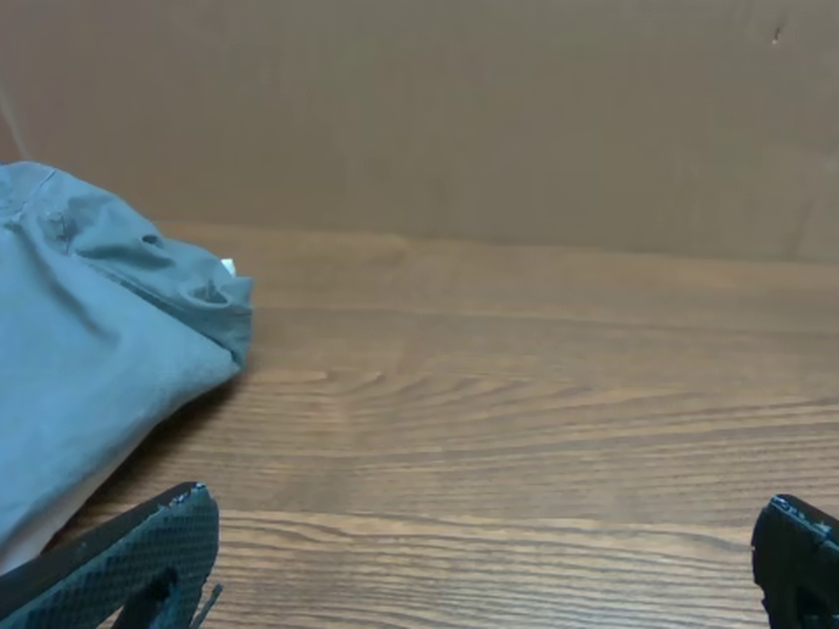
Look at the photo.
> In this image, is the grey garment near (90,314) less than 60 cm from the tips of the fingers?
yes
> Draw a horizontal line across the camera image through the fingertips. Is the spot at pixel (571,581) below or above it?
below
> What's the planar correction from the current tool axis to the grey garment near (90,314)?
left by 20.7 cm, down by 5.6 cm
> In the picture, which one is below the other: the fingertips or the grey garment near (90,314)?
the fingertips
